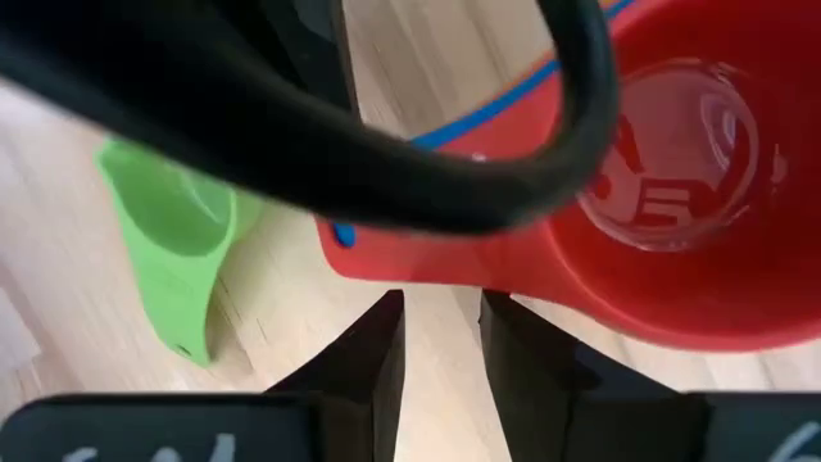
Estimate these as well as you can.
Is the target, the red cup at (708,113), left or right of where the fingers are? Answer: right
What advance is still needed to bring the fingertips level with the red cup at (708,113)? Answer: about 3 centimetres
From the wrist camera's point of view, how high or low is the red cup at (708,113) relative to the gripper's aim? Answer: up 5 centimetres
